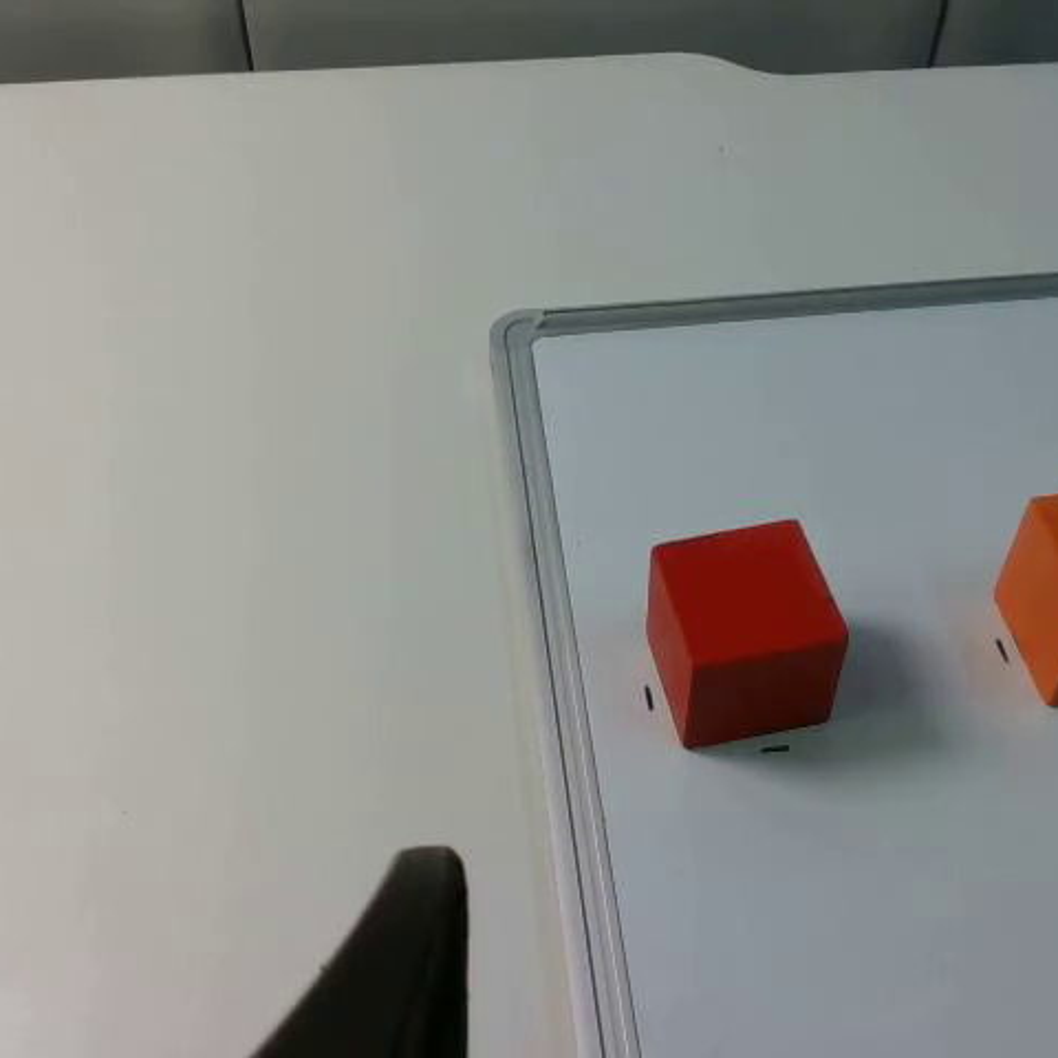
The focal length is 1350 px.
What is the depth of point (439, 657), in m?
0.467
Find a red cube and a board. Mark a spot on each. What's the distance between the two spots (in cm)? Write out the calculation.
Red cube: at (748, 629), depth ~ 40.4 cm
Board: at (968, 869), depth ~ 40.9 cm
Gap across the image ~ 9.8 cm
Depth gap = 40.9 - 40.4 = 0.5 cm
Distance = sqrt(gap across the image**2 + depth gap**2) = sqrt(9.8**2 + 0.5**2) = 9.8 cm
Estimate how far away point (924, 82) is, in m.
0.722
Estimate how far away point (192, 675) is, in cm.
46.3
